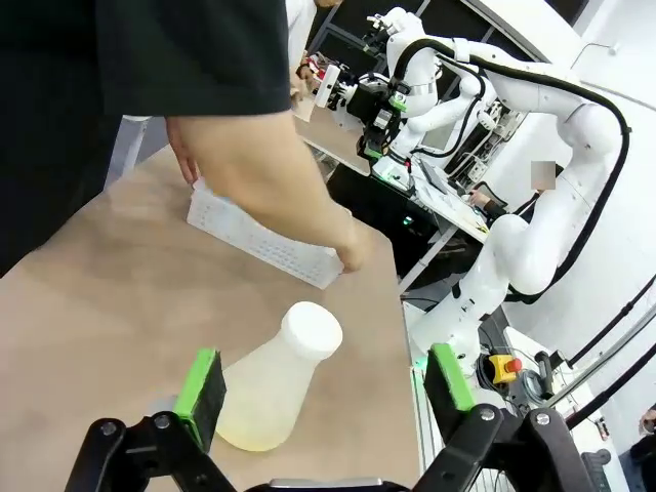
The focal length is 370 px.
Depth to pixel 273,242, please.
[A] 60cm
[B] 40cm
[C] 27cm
A
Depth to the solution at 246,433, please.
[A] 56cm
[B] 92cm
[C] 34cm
C
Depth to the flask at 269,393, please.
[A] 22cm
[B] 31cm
B
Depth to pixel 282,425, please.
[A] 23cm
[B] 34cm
B
